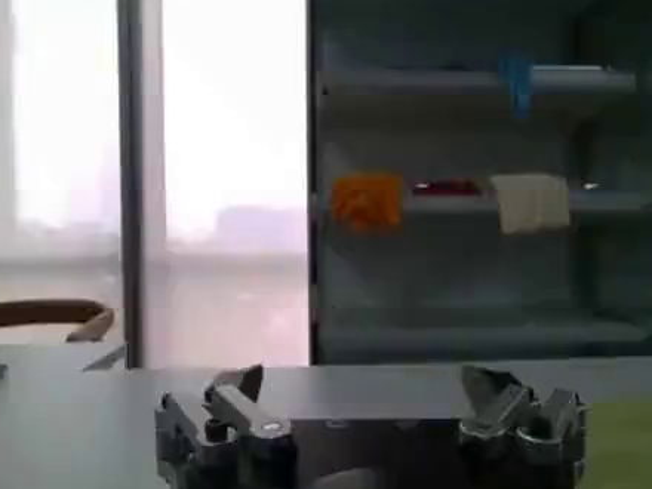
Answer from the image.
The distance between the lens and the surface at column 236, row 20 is 1862 millimetres.
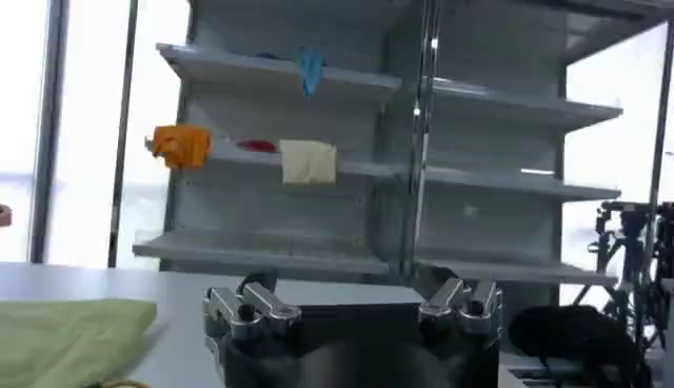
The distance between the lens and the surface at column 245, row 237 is 1506 millimetres.
